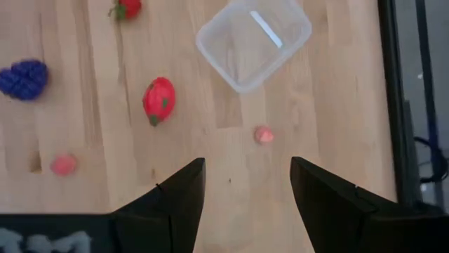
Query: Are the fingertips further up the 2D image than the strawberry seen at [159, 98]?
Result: no
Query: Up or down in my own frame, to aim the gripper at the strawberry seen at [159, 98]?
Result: down
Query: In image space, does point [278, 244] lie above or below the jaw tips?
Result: below
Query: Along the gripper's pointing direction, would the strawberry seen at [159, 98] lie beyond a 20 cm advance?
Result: yes
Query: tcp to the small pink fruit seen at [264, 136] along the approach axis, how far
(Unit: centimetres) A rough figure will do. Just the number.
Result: 27
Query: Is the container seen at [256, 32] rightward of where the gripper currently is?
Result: yes
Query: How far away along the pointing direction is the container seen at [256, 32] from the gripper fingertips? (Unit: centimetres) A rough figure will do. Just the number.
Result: 35
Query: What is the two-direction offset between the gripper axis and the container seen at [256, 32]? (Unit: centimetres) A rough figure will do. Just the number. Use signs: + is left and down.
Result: -4, -7
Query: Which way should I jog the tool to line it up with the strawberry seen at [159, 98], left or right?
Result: left
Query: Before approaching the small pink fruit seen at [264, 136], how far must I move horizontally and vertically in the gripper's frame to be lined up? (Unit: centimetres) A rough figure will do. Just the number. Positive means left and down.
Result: -6, 10
